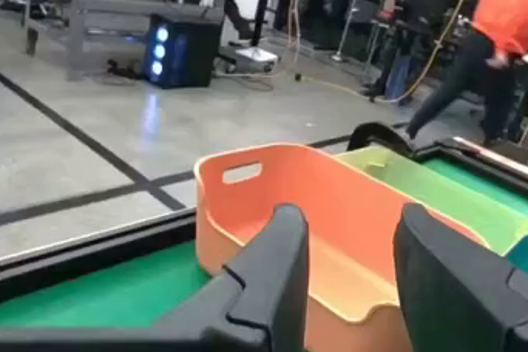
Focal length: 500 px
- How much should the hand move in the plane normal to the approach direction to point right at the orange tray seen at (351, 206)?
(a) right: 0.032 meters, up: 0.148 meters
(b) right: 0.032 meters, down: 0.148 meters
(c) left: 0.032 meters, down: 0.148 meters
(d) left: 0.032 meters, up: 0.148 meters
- (b) right: 0.032 meters, down: 0.148 meters
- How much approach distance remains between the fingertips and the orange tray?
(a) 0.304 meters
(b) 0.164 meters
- (a) 0.304 meters
